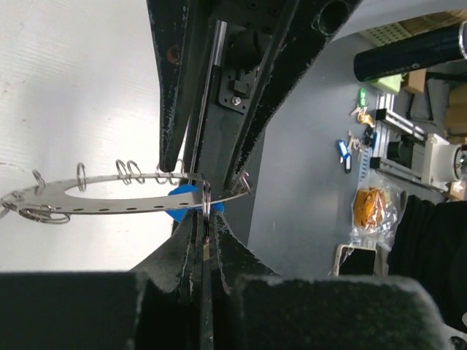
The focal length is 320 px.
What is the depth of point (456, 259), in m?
0.901
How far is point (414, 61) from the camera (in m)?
0.652
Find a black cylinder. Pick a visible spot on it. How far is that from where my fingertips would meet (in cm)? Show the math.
Where the fingertips would meet: at (207, 217), depth: about 14.9 cm
Black cylinder: at (444, 45), depth: about 60.1 cm
Ahead = object depth - fingertip depth = 60.1 - 14.9 = 45.2 cm
Right of the fingertips: about 45.0 cm
Down from the fingertips: about -27.3 cm
Distance = sqrt(ahead^2 + right^2 + down^2) = sqrt(45.2^2 + 45.0^2 + (-27.3)^2) = 69.4 cm
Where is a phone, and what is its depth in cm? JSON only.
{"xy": [355, 258], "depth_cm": 74.1}
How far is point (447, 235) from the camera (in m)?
0.940
